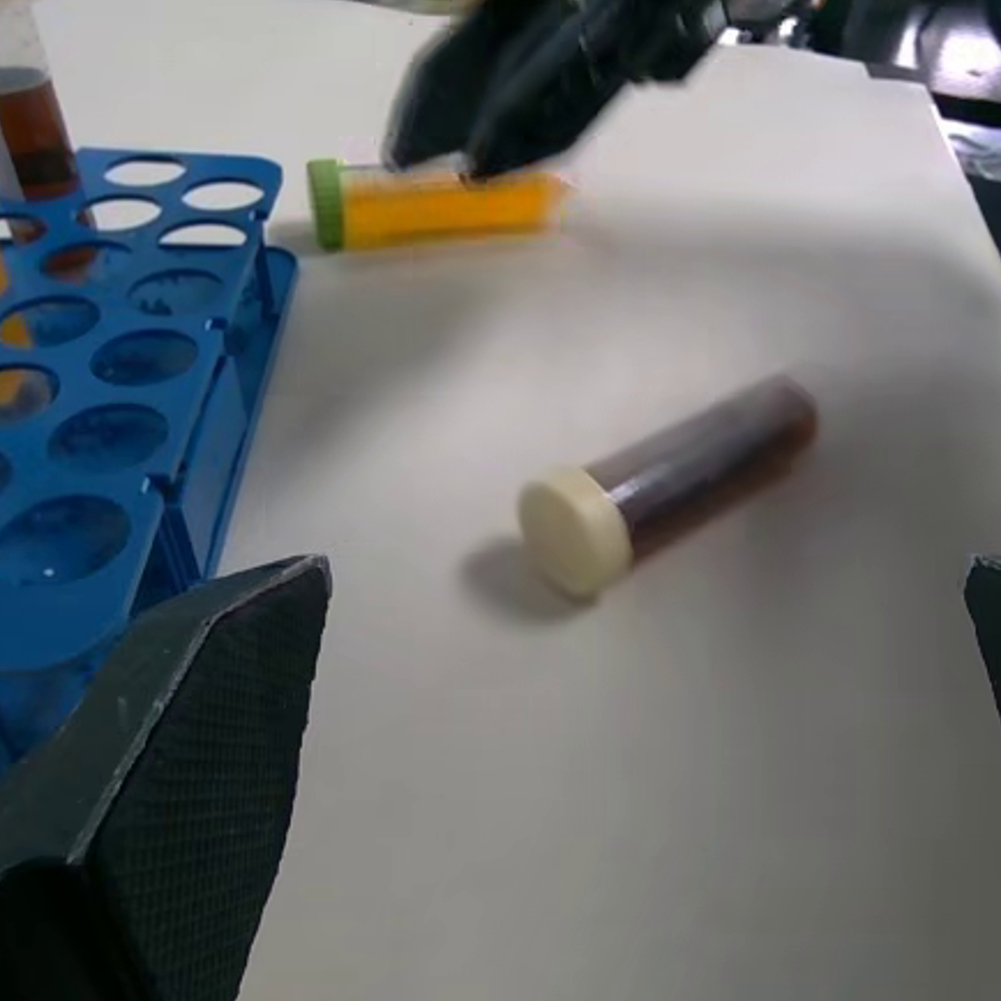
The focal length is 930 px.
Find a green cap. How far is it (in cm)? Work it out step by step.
Location: (326, 204)
Edge pixels: (325, 160), (325, 247)
Span in pixels = 247 - 160 = 87 px
Physical span: about 3.5 cm
Distance from the camera = focal length * physical span / span in pixels = 930 * 3.5 / 87 = 37.4 cm
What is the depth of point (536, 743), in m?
0.21
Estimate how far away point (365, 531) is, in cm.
26.2
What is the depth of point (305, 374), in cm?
31.8
